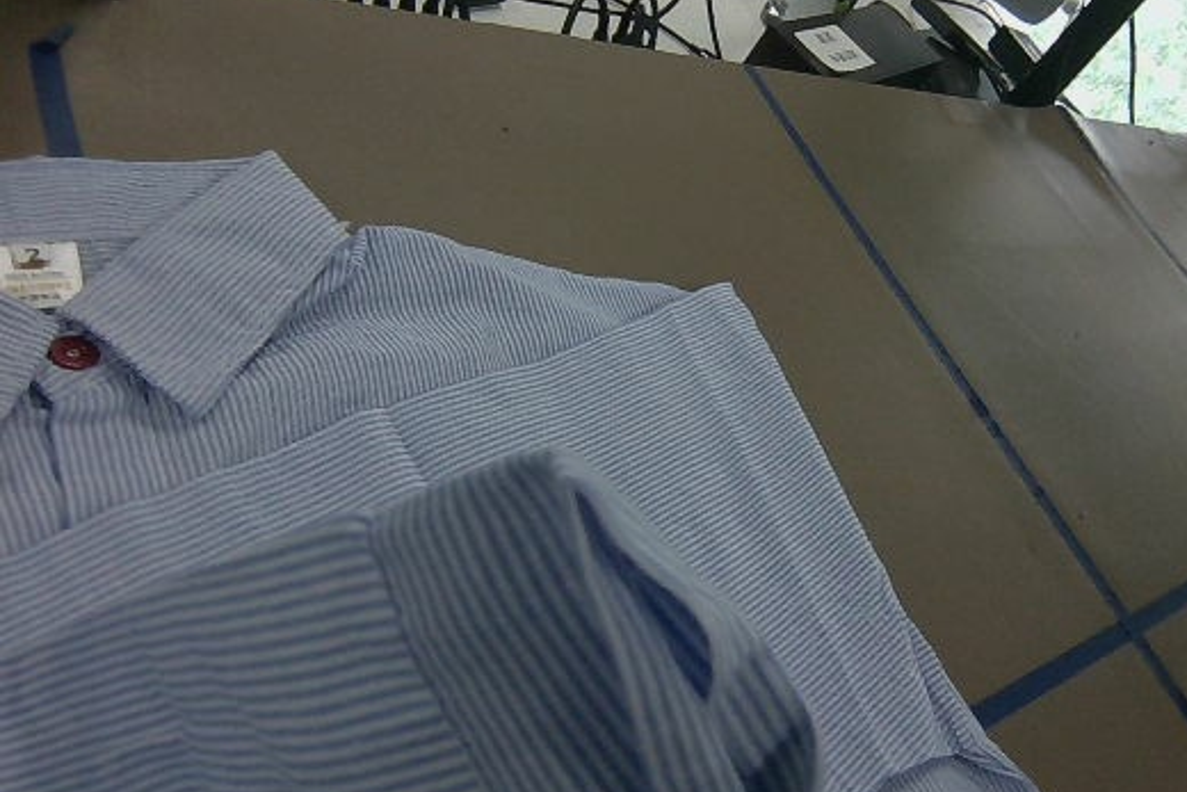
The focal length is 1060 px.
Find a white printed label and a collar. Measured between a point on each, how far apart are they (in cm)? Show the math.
White printed label: pixel (838, 53), depth ~ 87.1 cm
Collar: pixel (231, 236), depth ~ 36.9 cm
Offset across the image ~ 32.2 cm
Depth offset = 87.1 - 36.9 = 50.2 cm
Total distance = sqrt(offset across the image**2 + depth offset**2) = sqrt(32.2**2 + 50.2**2) = 59.6 cm
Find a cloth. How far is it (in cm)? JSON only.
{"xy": [297, 373], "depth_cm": 34.6}
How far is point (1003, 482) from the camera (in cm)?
53.4
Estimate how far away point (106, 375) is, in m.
0.312
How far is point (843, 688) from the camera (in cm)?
38.3
